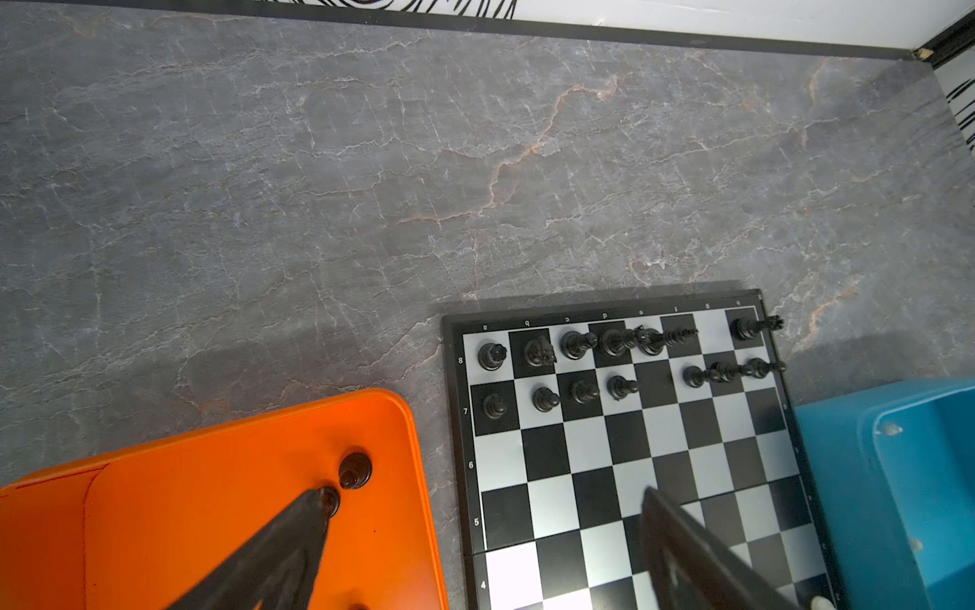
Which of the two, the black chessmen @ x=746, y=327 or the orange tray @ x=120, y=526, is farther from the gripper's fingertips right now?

black chessmen

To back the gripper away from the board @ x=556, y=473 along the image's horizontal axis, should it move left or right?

left

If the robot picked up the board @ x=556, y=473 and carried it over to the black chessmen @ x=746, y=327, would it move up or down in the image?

up

